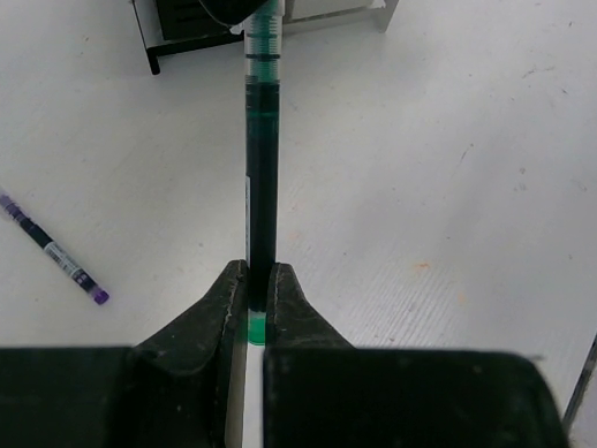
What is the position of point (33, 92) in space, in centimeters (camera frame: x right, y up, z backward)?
(-21.8, 10.8, -36.1)

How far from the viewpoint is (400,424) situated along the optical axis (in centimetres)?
3.1

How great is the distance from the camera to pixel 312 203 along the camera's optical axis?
1.186 ft

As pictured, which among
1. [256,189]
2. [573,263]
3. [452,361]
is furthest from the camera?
[573,263]

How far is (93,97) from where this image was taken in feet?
1.20

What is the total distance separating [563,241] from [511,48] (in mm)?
191

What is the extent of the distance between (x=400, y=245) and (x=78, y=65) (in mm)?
307

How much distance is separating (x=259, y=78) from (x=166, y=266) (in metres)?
0.24

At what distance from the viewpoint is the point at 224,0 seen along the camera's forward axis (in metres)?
0.10

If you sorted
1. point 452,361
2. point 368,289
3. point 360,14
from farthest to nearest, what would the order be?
point 360,14, point 368,289, point 452,361

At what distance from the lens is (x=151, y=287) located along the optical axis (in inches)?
12.77

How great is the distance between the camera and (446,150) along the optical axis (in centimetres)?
39.2

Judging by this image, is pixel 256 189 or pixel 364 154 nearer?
pixel 256 189

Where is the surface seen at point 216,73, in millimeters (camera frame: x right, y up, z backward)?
(-71, 131, -388)

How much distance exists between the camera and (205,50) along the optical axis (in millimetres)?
394

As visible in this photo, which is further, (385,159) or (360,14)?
(360,14)

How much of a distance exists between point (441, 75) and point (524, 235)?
0.525 feet

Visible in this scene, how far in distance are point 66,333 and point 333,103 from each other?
0.911 ft

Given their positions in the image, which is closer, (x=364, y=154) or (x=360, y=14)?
(x=364, y=154)

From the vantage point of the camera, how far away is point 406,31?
428mm

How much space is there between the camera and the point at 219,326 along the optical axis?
0.298 feet

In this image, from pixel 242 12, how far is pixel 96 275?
27.0 centimetres

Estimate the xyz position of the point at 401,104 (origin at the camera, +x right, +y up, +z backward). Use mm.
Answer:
(90, 105, -401)
